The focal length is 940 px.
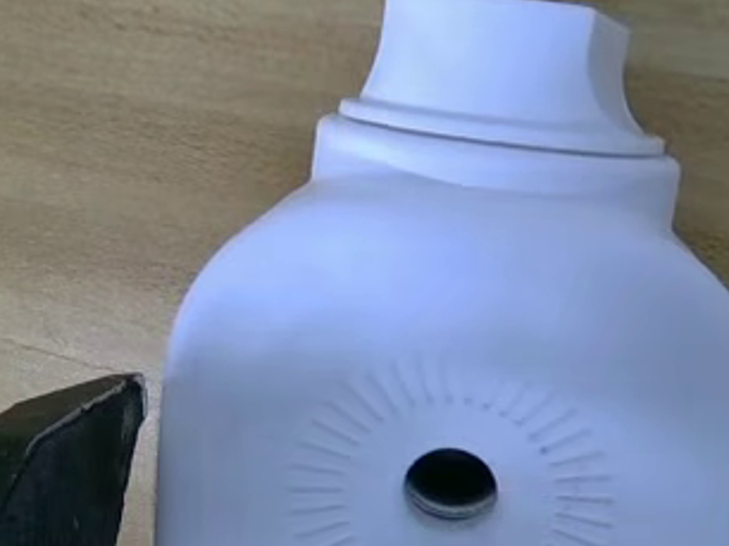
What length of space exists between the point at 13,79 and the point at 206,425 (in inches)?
2.27

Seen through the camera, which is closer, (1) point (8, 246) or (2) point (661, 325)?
(2) point (661, 325)

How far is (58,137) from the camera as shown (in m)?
0.12

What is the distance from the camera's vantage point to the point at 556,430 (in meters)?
0.08

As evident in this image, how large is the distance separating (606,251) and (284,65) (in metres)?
0.05

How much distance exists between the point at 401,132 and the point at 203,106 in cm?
3.8

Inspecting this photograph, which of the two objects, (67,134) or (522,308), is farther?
(67,134)

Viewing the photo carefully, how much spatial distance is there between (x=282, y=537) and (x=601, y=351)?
0.03 metres

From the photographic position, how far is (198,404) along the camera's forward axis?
0.08 m

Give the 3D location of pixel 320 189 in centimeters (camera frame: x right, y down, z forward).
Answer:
(-0.4, -0.7, 8.6)

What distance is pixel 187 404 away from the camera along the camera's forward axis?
85 millimetres

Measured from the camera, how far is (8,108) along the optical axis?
0.385 feet

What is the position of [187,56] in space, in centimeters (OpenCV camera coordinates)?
(-2.1, -2.6, 11.3)

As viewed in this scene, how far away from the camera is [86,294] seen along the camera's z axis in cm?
12.2

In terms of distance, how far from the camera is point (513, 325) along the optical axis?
79 millimetres

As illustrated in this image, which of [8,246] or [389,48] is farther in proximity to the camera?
[8,246]

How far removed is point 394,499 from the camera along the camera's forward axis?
8.4 cm

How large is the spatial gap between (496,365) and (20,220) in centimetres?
7.0

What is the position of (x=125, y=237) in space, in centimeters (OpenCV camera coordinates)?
(-3.0, -0.4, 11.9)

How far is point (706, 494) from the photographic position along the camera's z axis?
0.08 m
